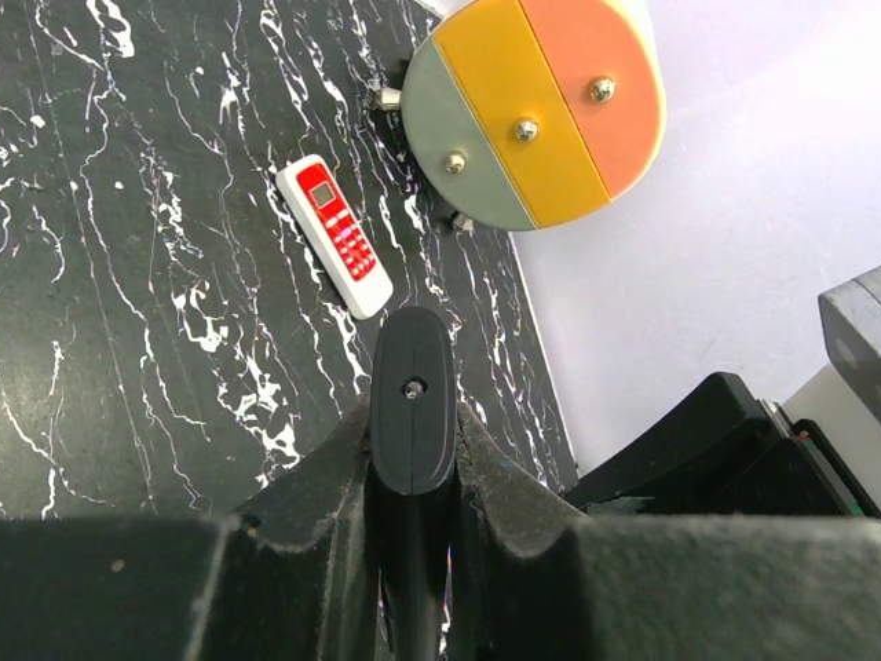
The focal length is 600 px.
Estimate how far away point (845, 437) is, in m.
0.186
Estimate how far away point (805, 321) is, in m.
0.706
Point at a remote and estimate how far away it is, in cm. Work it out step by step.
Pixel: (320, 207)
Opposite edges: (294, 162), (379, 310)
Size in pixels = √((379 − 294)² + (310 − 162)²) = 171 px
True size ≈ 13.4 cm
Depth = focal length × true size ÷ size in pixels = 600 × 13.4 ÷ 171 = 47.0 cm
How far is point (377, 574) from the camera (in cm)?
10.3
